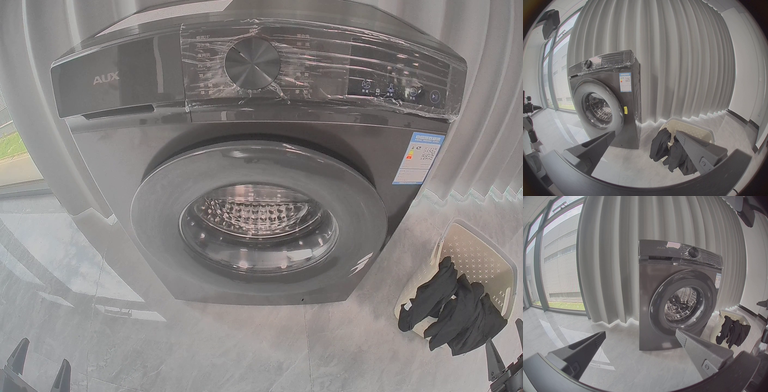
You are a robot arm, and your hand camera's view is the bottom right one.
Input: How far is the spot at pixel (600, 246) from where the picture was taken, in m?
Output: 0.594 m.
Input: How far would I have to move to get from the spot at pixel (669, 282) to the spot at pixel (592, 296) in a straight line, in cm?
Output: 86.4 cm.
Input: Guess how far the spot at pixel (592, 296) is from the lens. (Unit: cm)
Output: 77.3 cm.
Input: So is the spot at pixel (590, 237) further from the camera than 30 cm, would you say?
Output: Yes.
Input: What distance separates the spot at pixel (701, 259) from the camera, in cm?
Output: 35.0 cm.
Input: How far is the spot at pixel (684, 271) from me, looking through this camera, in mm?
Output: 340 mm.
